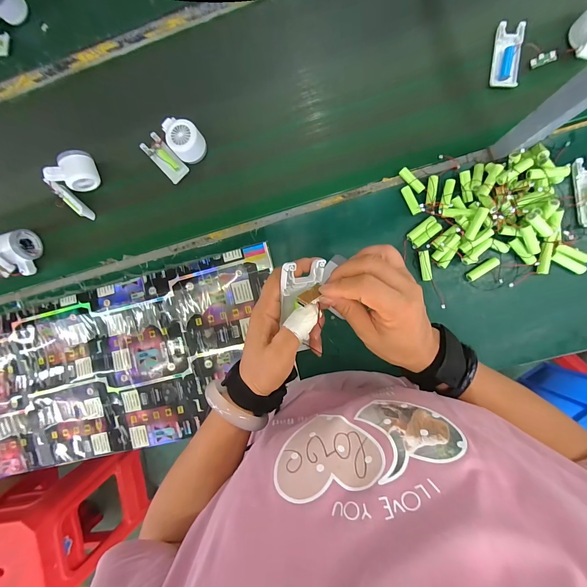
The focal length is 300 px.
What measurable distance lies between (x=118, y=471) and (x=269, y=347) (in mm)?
1311

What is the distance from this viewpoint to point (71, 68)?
57.7cm

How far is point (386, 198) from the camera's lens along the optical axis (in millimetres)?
522

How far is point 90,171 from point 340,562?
679 mm

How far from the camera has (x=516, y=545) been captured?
0.158 m

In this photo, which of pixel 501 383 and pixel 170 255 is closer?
pixel 501 383

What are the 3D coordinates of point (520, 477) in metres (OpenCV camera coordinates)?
(0.135, 0.110, 0.187)

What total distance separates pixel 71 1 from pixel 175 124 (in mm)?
383

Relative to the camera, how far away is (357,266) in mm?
260

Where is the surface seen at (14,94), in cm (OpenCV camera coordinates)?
(-59.1, -42.1, 58.6)

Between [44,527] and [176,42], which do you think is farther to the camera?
[44,527]

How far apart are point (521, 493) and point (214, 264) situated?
48.2 centimetres

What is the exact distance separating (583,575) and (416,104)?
60.1 cm

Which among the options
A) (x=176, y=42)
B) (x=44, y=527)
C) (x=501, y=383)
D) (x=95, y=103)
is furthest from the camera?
(x=44, y=527)

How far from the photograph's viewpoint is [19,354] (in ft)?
1.859

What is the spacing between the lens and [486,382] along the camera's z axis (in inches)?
11.38

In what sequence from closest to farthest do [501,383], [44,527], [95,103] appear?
[501,383] → [95,103] → [44,527]

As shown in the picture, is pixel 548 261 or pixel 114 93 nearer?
pixel 548 261

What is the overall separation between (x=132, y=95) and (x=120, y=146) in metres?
0.156

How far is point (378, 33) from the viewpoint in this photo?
0.521m

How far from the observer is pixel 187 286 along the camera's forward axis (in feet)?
1.774

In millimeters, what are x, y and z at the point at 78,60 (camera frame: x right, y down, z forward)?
(-444, -478, 577)

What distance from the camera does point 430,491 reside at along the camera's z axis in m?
0.188
